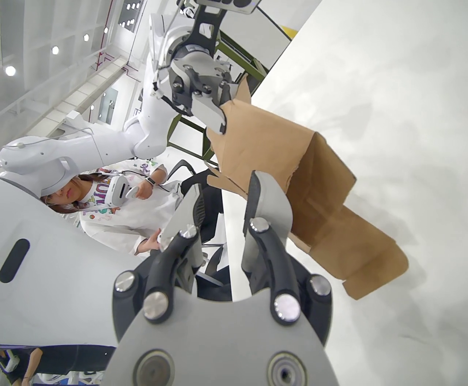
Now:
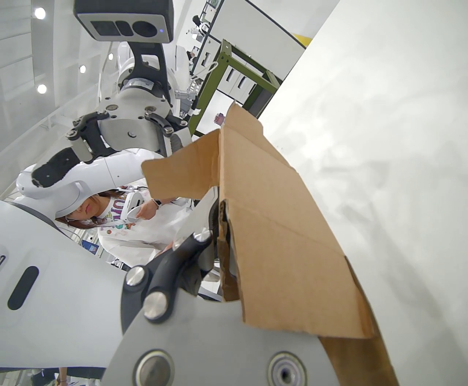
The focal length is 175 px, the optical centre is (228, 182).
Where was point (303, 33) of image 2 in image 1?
[289, 25]
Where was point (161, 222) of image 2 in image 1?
[148, 206]
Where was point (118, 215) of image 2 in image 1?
[102, 199]
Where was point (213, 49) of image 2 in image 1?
hidden
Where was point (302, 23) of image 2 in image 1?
[288, 15]
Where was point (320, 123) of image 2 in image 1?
[308, 104]
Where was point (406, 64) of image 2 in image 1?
[385, 50]
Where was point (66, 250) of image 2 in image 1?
[56, 225]
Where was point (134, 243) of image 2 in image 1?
[118, 229]
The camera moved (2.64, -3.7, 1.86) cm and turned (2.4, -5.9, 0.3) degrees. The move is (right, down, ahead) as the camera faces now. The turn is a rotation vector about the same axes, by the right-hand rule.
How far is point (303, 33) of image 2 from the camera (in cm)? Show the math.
Same point in image 1: (289, 25)
Lens distortion: too large to triangulate
Depth by eye: about 144.4 cm
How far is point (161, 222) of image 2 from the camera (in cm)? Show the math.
Same point in image 1: (148, 206)
Lens distortion: small
Corrected for the turn = (148, 206) rotated by (-2.4, 5.9, -0.3) degrees = (169, 213)
Parallax in y = 213 - 222 = -9 px, too small to triangulate
Depth by eye: about 84.2 cm
